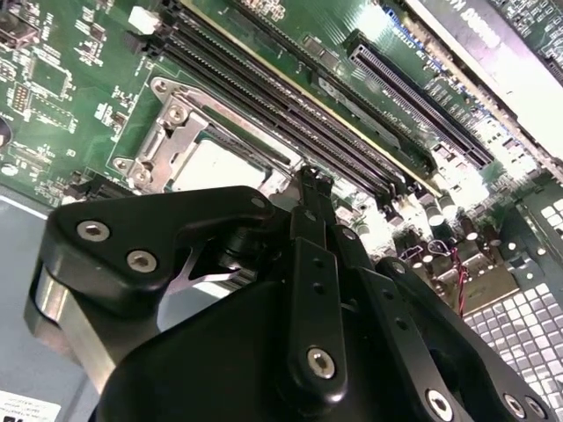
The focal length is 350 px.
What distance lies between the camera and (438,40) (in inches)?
3.15

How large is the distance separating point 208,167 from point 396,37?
106mm

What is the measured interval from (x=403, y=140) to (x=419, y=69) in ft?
0.106

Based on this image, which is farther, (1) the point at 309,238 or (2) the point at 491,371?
(1) the point at 309,238

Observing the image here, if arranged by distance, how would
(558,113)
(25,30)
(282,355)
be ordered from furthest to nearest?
1. (25,30)
2. (558,113)
3. (282,355)

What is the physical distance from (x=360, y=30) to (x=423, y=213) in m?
0.112

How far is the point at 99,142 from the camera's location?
18.6cm

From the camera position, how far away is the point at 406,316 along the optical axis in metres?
0.087

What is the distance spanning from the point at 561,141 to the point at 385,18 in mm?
81

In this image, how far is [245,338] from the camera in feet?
0.233

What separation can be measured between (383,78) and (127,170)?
0.465 feet

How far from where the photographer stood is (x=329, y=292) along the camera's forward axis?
0.275ft

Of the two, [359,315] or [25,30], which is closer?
[359,315]

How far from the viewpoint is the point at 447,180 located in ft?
0.618

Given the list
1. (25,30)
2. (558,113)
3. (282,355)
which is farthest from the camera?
(25,30)

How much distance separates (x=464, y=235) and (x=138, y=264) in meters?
0.189

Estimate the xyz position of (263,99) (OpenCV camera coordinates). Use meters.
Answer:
(-0.008, -0.051, 0.164)

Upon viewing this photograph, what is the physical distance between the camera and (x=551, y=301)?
0.176 metres

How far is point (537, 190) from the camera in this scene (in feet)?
0.618

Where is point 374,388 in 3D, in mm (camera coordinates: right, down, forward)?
(19, 37, 72)

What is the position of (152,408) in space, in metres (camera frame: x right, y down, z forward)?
(-0.019, 0.030, 0.052)

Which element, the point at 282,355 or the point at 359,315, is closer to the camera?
the point at 282,355

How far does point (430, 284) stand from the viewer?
0.219 m
